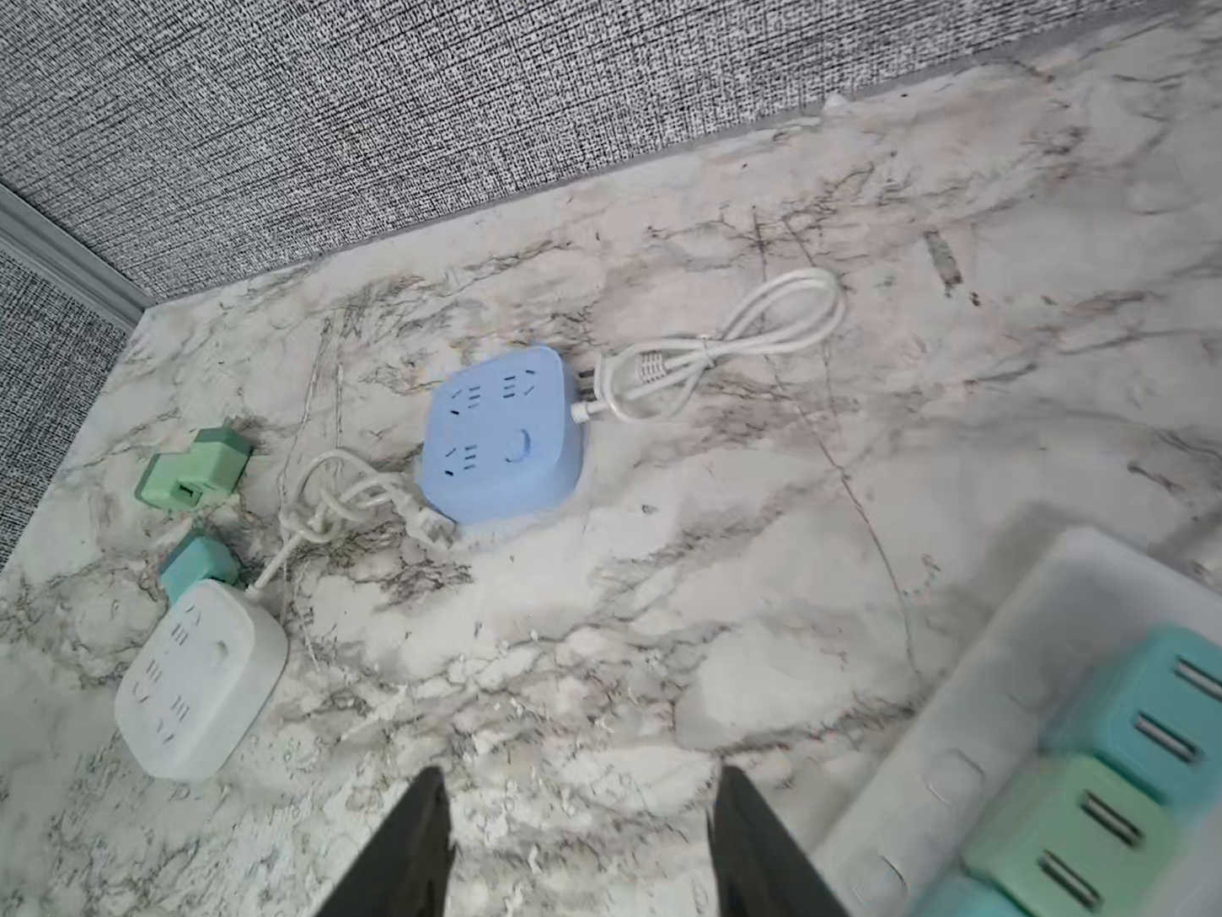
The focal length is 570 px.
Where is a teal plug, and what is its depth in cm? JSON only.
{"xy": [200, 559], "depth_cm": 41.1}
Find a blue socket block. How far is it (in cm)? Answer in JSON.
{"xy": [1166, 714], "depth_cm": 14.8}
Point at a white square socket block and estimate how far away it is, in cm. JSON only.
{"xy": [200, 678], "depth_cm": 35.4}
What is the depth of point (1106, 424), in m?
0.251
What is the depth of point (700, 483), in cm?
31.5
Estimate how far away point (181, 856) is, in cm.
33.9
